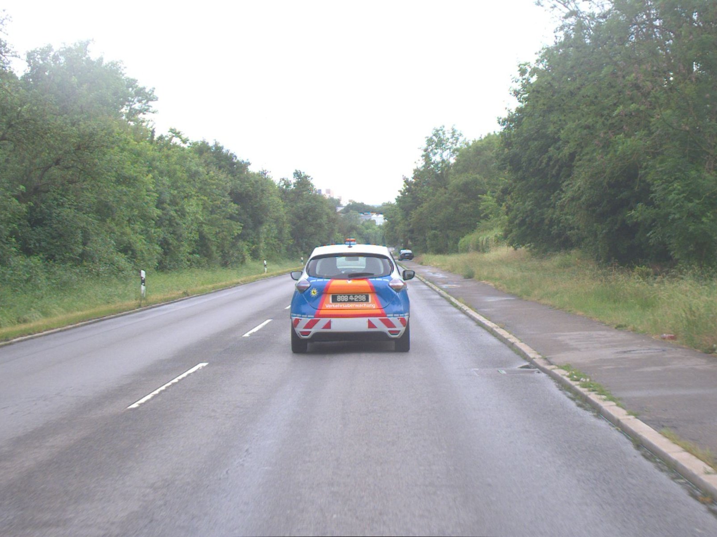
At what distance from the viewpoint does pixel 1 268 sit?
44507 millimetres

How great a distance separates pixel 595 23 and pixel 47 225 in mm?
22195

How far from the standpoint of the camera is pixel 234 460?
10798mm

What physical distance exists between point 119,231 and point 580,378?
141ft

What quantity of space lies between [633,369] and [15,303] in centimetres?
2448

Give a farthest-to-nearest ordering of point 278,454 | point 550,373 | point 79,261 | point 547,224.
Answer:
point 547,224
point 79,261
point 550,373
point 278,454

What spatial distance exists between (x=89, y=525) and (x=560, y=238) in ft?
191

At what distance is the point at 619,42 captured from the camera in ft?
135

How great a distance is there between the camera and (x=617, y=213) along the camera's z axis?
2069 inches

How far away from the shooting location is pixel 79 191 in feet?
181

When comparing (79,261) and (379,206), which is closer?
(379,206)

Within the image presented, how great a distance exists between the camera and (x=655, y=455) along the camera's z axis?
435 inches

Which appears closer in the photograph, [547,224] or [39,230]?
[39,230]

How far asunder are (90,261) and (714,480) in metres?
49.5

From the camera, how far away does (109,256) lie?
190 ft

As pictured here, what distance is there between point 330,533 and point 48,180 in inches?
1729

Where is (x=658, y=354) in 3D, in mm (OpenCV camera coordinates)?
(3683, 1044, 18823)

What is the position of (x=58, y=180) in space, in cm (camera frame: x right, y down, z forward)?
(-970, -282, 4958)

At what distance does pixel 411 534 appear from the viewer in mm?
7979

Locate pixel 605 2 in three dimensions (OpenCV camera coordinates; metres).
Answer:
(6.74, -7.22, 41.96)

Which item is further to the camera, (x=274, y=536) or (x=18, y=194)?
(x=18, y=194)

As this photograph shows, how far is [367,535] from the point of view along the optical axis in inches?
315

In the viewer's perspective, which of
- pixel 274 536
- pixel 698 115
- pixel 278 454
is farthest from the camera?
pixel 698 115
